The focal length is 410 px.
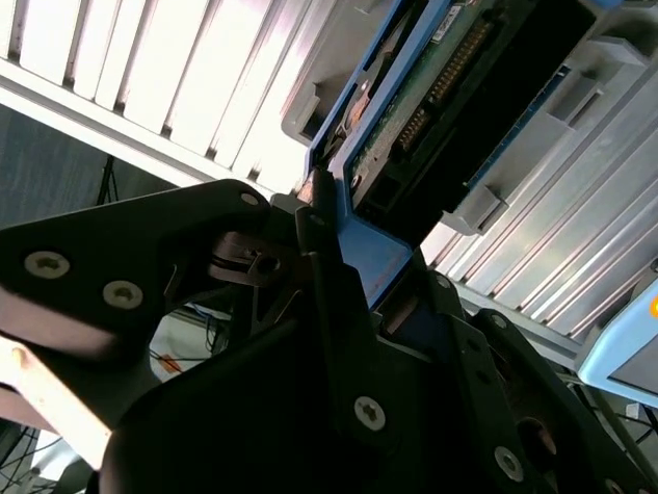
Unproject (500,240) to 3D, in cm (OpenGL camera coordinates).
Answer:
(16.8, 0.6, -40.3)

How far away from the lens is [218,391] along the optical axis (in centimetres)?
6.4

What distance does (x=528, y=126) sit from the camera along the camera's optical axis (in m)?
0.338

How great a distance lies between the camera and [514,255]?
41.2 centimetres

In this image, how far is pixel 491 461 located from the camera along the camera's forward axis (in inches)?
2.65

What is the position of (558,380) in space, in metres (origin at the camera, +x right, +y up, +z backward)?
(0.059, -0.034, -0.104)

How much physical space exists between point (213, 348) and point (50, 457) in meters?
1.041

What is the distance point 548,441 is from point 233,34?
1.040 feet

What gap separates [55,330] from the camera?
0.206ft

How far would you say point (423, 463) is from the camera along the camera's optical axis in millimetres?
68

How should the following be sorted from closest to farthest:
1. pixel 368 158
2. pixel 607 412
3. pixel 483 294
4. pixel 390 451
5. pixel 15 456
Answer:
1. pixel 390 451
2. pixel 368 158
3. pixel 483 294
4. pixel 607 412
5. pixel 15 456

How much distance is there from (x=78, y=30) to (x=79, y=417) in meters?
0.337

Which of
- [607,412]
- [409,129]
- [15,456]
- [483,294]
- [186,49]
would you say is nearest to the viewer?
[409,129]

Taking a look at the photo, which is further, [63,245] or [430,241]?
[430,241]

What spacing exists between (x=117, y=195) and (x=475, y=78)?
1.351 m

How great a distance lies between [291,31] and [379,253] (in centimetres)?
24.3

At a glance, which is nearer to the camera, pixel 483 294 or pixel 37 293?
pixel 37 293

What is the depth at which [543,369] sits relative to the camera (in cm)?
10.5

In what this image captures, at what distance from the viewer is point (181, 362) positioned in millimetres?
1451

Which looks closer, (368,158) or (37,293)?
(37,293)

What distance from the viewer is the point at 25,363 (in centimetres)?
6.5

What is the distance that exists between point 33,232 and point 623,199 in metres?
0.454

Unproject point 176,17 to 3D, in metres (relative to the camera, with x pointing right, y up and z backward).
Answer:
(-0.112, 0.168, -0.297)
